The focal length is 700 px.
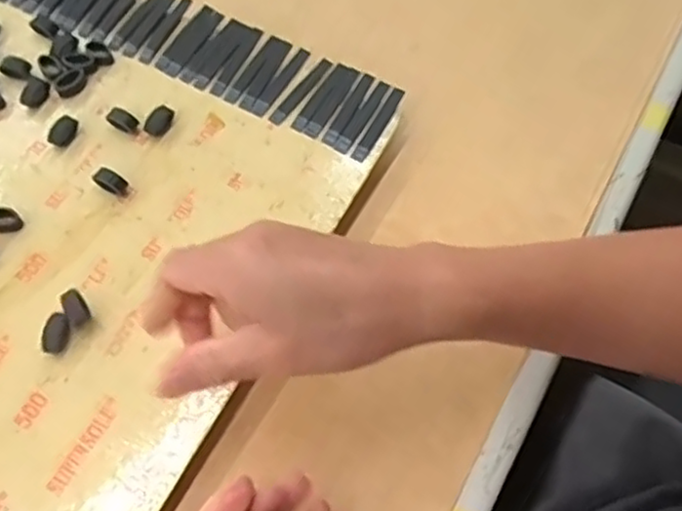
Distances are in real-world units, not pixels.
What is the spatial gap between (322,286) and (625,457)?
0.332 meters

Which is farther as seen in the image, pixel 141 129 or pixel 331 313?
pixel 141 129

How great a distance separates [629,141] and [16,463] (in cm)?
42.5

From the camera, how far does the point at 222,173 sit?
17.25 inches

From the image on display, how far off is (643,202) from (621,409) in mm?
720

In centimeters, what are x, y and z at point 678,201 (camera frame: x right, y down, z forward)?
(53.4, -8.6, 113.1)

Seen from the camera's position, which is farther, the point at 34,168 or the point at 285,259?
the point at 34,168

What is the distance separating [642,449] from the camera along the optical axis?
1.668ft

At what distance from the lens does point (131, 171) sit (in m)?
0.438

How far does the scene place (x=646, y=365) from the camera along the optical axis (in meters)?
0.373

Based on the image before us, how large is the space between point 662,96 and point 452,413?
285 millimetres

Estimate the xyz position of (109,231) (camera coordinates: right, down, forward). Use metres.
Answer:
(-0.140, -0.014, 0.417)

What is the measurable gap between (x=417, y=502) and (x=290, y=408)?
8.5cm

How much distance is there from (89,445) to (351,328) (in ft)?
0.546

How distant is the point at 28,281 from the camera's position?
0.399 m

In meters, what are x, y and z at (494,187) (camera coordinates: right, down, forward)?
(0.098, -0.043, 0.452)

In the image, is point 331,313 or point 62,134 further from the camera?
point 62,134

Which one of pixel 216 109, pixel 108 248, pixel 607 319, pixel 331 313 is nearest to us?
pixel 331 313

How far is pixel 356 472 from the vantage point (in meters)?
0.378

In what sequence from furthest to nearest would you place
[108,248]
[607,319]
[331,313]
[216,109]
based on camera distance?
[216,109] > [108,248] > [607,319] > [331,313]

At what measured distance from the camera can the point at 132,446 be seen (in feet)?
1.182

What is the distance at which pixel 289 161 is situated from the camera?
1.455 feet

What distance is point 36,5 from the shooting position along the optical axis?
49.5 centimetres
